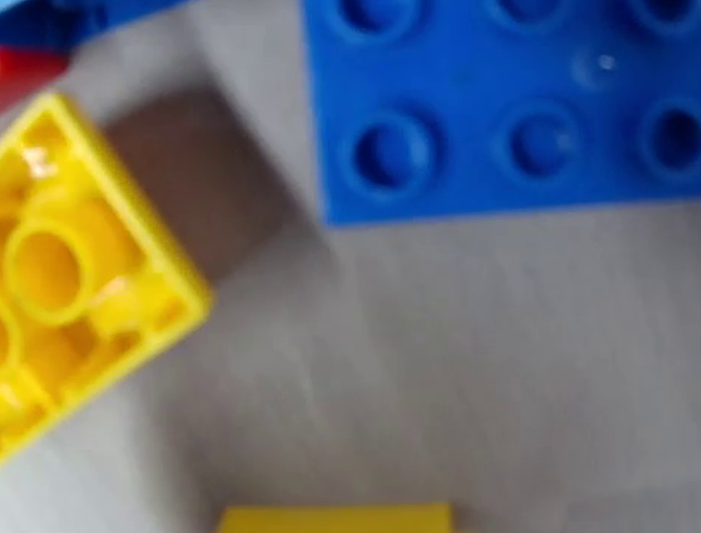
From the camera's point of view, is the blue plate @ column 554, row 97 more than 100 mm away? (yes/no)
No.
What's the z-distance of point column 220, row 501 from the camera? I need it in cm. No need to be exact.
The depth is 10 cm.
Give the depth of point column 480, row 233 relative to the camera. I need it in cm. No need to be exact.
Point column 480, row 233 sits about 9 cm away.
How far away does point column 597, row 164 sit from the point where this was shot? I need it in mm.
It's 64 mm away.
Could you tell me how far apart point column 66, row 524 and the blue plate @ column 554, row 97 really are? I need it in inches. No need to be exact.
I get 4 in.
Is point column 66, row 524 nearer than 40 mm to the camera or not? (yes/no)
No.
